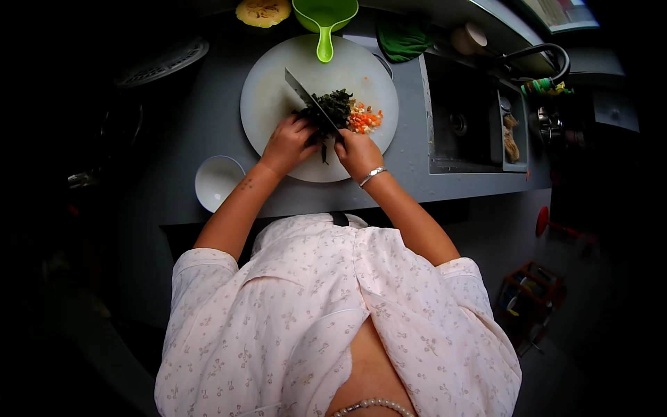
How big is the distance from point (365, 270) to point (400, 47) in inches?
22.96

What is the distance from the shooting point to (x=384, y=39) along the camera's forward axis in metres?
0.439

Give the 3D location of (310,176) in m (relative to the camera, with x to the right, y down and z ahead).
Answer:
(-0.030, -0.066, 0.487)

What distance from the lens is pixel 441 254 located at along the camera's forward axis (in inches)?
11.79

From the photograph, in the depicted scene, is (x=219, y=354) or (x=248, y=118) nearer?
(x=219, y=354)

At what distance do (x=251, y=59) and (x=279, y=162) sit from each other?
1.004 feet

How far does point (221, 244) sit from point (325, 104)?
343mm

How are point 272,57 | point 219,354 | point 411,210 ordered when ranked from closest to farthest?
point 219,354 < point 411,210 < point 272,57

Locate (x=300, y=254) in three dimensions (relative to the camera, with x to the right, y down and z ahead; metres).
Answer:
(-0.027, 0.056, 0.241)

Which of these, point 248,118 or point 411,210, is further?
point 248,118

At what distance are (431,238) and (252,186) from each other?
0.315 meters

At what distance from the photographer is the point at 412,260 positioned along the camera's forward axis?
24.1 centimetres

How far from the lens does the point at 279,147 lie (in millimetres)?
387

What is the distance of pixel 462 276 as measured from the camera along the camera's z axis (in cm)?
25.6

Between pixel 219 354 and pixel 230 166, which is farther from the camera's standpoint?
pixel 230 166

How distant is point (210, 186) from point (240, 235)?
0.557ft

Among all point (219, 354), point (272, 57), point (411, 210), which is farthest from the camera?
point (272, 57)

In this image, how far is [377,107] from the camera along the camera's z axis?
468 millimetres

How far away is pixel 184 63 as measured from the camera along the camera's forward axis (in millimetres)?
271

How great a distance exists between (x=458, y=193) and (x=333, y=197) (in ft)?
1.332

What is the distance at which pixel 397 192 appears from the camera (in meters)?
0.347

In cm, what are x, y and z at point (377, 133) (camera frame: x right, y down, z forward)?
(12.8, -17.1, 48.5)

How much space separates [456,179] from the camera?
56.6 cm
